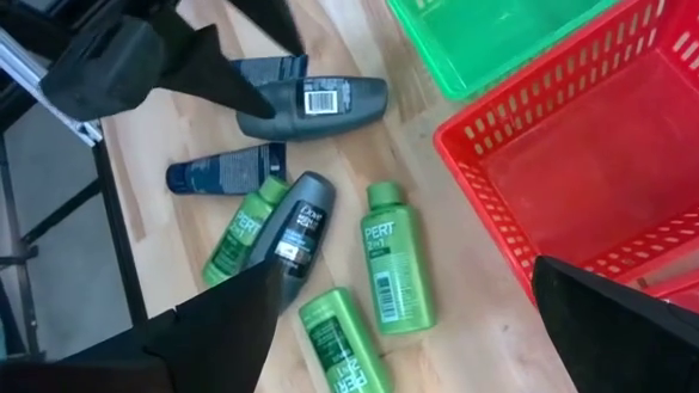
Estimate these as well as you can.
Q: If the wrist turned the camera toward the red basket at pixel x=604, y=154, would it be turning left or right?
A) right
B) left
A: A
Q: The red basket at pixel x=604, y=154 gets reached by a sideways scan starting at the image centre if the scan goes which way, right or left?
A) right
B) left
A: A
